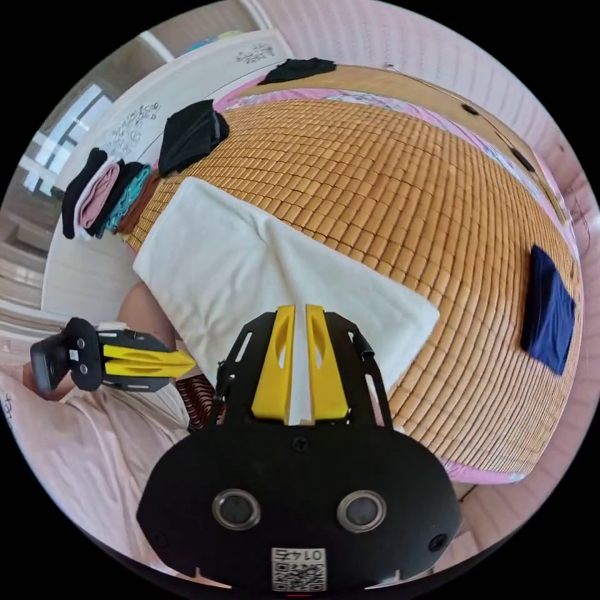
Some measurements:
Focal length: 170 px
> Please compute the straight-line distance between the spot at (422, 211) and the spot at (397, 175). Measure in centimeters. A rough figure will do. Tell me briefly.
The 3D distance between the spot at (422, 211) and the spot at (397, 175) comes to 11 centimeters.
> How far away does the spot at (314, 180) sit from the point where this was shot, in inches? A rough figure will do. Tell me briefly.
The camera is separated from the spot at (314, 180) by 14 inches.
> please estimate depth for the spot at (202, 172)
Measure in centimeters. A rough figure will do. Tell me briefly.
Looking through the camera, the spot at (202, 172) is about 46 centimeters away.
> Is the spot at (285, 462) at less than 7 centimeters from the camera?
Yes.
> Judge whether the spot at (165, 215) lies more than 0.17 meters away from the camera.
Yes.
